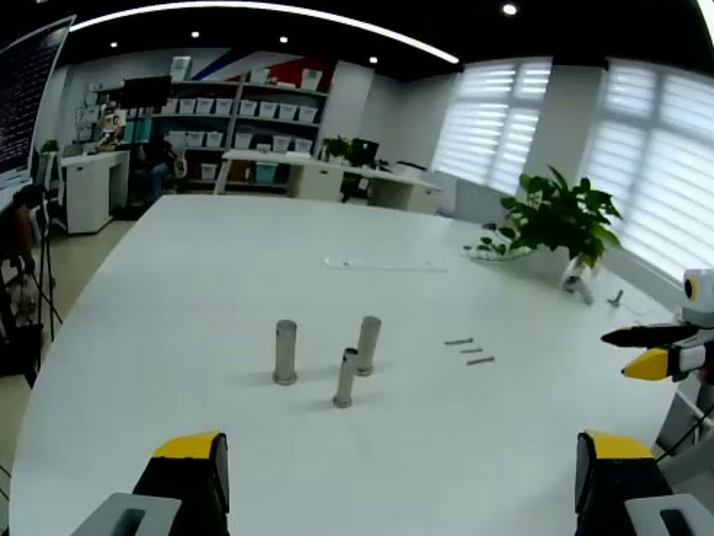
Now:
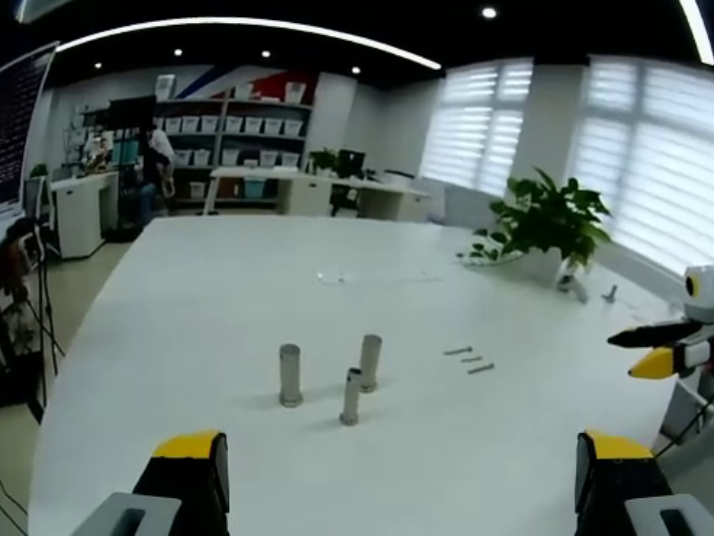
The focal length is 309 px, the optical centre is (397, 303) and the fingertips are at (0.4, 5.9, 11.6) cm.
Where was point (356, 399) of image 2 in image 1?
[350, 382]
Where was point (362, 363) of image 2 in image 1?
[359, 345]
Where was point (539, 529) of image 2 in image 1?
[531, 522]
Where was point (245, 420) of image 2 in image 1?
[239, 397]
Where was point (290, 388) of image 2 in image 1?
[285, 366]
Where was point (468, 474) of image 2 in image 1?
[462, 462]
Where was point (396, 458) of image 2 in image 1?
[390, 441]
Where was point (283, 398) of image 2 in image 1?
[277, 376]
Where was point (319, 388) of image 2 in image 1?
[314, 369]
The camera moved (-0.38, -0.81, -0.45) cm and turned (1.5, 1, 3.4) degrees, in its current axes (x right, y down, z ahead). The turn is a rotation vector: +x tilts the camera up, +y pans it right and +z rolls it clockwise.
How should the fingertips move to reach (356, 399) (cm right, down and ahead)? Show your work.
In image 1: (350, 382)
Lens distortion: small
Corrected for the turn = (350, 382) rotated by (-1.5, -1, -3.4) degrees = (349, 394)
Shift in x = 349 - 356 = -7 px, too small to triangulate
Estimated depth ≈ 27.5 cm
Right of the camera ≈ -3.8 cm
Down from the camera ≈ 8.9 cm
Offset = (right, down, depth) - fingertips = (-3.8, 8.9, 27.5) - (0.4, 5.9, 11.6) = (-4.2, 3.0, 15.9) cm
Would the fingertips close on that exact spot? no
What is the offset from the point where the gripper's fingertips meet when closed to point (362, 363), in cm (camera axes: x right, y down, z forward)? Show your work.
In image 1: (359, 345)
Lens distortion: small
Corrected for the turn = (359, 345) rotated by (-1.5, -1, -3.4) degrees = (356, 356)
Shift in y = 356 - 363 = -7 px, too small to triangulate
Estimated depth ≈ 32.4 cm
Right of the camera ≈ -3.8 cm
Down from the camera ≈ 6.4 cm
Offset = (right, down, depth) - fingertips = (-3.8, 6.4, 32.4) - (0.4, 5.9, 11.6) = (-4.2, 0.5, 20.8) cm
Would the fingertips close on that exact spot? no
